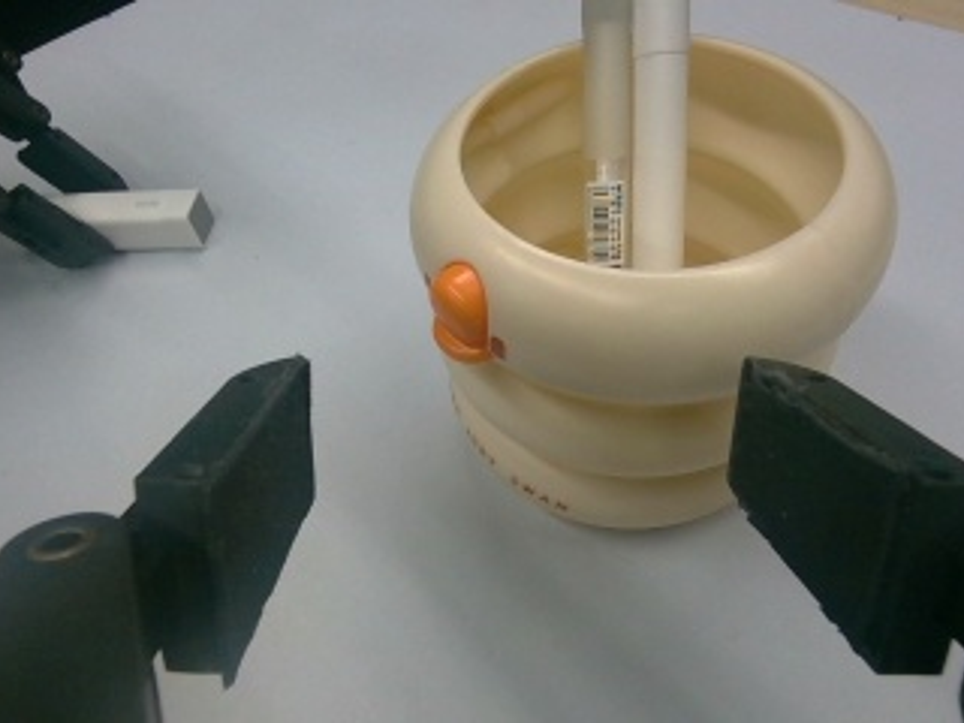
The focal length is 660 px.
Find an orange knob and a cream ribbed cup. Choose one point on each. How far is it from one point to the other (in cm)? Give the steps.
Orange knob: pixel (456, 311), depth ≈ 12.7 cm
Cream ribbed cup: pixel (655, 302), depth ≈ 11.3 cm
Offset in the image plane ≈ 3.4 cm
Depth offset = 12.7 - 11.3 = 1.4 cm
Total distance = sqrt(offset in the image plane^2 + depth offset^2) = sqrt(3.4^2 + 1.4^2) = 3.7 cm
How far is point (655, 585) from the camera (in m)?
0.178
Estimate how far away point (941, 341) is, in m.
0.209
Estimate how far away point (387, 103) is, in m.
0.330
